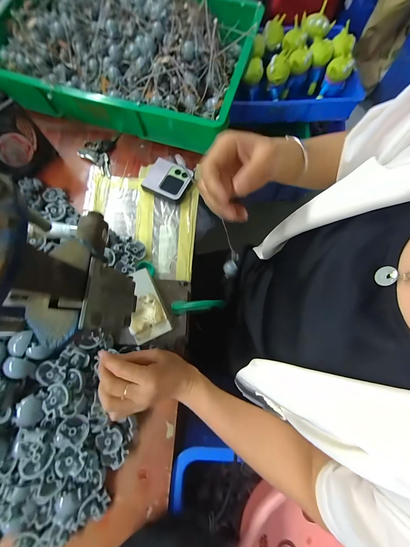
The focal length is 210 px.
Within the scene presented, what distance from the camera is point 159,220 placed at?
1.389 feet

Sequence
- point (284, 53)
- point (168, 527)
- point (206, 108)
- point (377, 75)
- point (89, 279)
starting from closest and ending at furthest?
point (89, 279), point (168, 527), point (206, 108), point (284, 53), point (377, 75)

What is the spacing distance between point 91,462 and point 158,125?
1.883ft

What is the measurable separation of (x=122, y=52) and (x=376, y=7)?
226.9 centimetres

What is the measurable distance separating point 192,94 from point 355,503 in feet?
2.08

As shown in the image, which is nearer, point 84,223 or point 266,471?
point 84,223

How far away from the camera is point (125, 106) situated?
397mm

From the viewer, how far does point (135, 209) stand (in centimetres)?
43.2

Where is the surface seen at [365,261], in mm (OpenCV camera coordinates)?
(143, -11, 185)

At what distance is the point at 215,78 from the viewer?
0.42 meters

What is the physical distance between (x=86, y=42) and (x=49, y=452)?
2.563ft

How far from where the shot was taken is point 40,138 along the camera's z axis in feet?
1.42

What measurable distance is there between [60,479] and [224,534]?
359mm

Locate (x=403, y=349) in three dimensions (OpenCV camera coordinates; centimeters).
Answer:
(13.9, 5.3, 14.6)

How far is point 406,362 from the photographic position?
0.14 meters

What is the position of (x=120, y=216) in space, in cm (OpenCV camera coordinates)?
(-17.5, -11.7, 42.8)

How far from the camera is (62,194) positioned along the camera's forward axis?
0.42 meters

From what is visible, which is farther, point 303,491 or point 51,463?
point 51,463

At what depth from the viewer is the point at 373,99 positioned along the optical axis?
153.5 cm

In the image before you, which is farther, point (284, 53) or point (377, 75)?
point (377, 75)

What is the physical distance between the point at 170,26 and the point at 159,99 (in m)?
0.15

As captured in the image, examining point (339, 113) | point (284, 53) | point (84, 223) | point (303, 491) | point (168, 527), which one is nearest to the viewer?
point (84, 223)

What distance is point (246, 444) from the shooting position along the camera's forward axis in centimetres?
27.4
